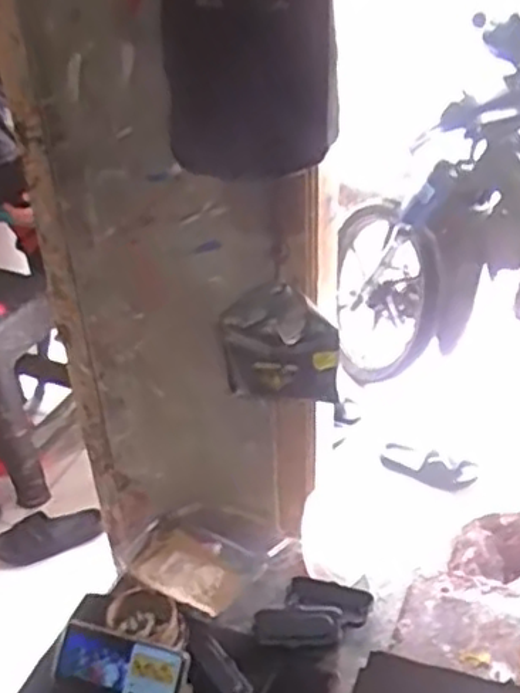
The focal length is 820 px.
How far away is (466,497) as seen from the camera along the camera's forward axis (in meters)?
2.26

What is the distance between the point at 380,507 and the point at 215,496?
1.26m

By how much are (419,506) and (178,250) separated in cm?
151.0

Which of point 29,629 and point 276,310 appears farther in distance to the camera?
point 29,629

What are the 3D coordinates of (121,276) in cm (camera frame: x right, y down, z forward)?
(-17.0, -8.4, 103.9)

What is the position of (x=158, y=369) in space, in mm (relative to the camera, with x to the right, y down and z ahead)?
(-132, 33, 1084)

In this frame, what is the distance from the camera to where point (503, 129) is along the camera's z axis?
1873mm

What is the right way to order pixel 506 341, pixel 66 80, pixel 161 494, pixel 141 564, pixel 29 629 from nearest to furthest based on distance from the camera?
pixel 66 80
pixel 141 564
pixel 161 494
pixel 29 629
pixel 506 341

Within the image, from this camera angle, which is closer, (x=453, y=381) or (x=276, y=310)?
(x=276, y=310)

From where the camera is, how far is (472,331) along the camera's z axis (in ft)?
7.04

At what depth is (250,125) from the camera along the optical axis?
0.73m

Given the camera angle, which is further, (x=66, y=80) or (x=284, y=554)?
(x=284, y=554)

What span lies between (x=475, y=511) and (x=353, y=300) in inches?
26.85

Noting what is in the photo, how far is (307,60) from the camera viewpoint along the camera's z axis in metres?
0.71

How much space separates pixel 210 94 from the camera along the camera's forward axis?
28.94 inches

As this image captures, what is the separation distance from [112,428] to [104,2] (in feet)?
1.88

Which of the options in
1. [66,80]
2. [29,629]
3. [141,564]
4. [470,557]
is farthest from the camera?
[29,629]

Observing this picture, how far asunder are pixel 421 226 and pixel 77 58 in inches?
51.76

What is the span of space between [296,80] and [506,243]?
4.684 ft

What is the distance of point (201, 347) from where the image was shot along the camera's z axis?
103.7 centimetres

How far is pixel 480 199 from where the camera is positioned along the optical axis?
2.00 m

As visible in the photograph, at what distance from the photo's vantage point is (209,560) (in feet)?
3.46

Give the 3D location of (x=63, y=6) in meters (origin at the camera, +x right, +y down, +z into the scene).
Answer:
(-0.195, -0.336, 0.873)
